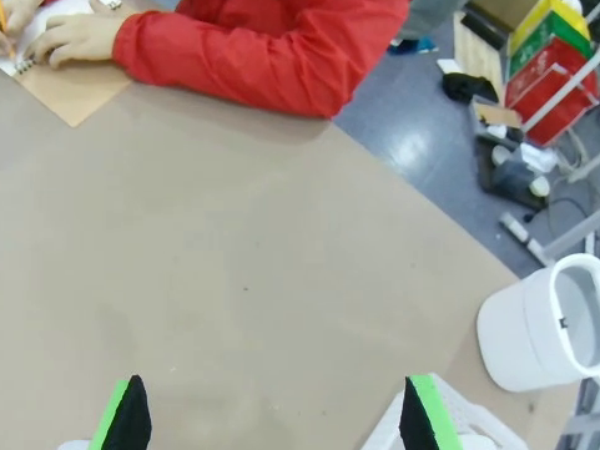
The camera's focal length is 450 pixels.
Estimate the camera's range to the spot at (367, 28). (Unit: centimeters) Round it. Spell it out.
Answer:
fifty-one centimetres
please estimate depth for the spot at (460, 109)
(Unit: centimeters) Round it. Spell it out.
Answer:
two hundred five centimetres
Can you measure the spot at (423, 76) to the spot at (348, 222) in centimeters? Round it. Spell it out.
Answer:
one hundred seventy-eight centimetres
